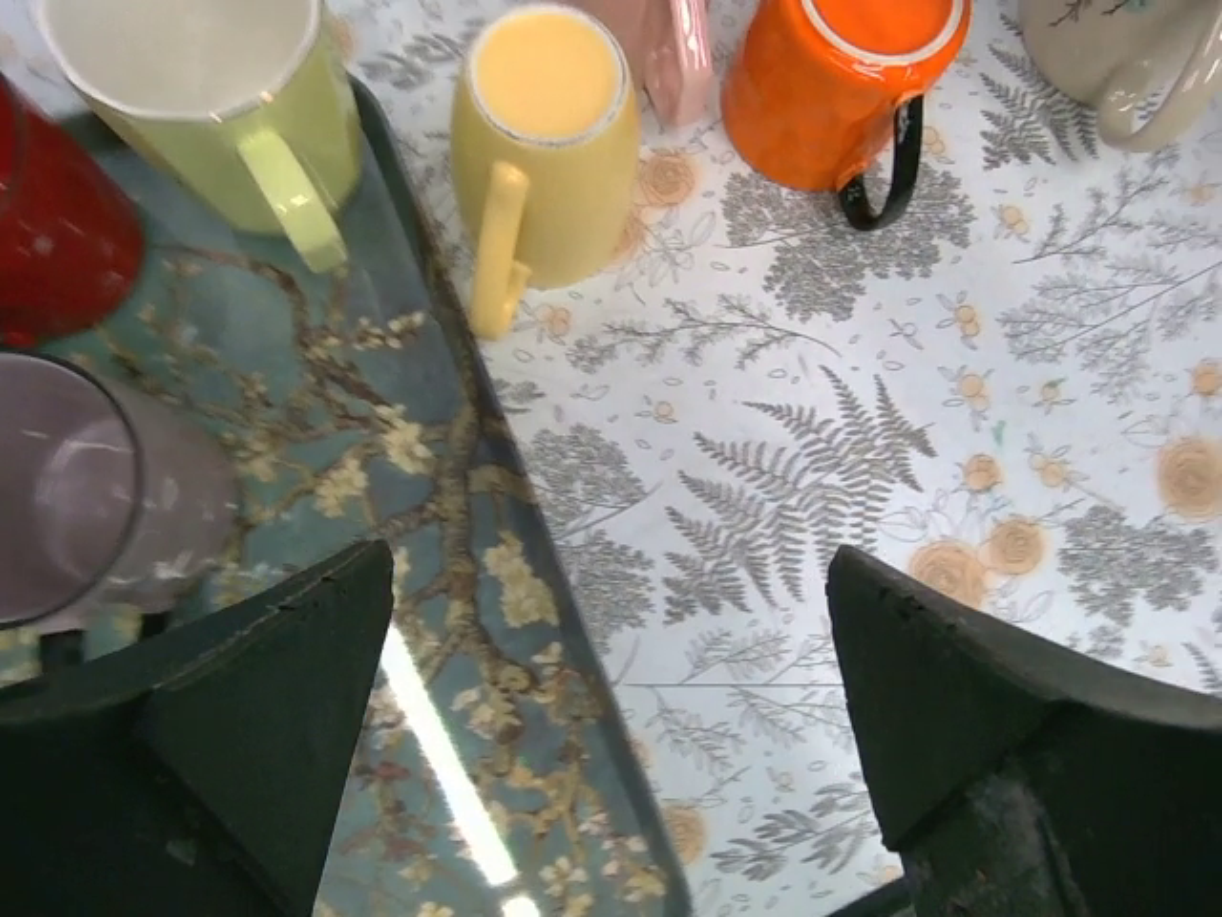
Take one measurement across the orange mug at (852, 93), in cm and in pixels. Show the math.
True size ≈ 8.5 cm
Opposite edges: (740, 55), (921, 117)
Size in the image = √((921 - 740)² + (117 - 55)²) = 191 px
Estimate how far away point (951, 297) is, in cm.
37.4
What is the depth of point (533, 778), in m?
0.322
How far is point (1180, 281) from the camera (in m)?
0.389
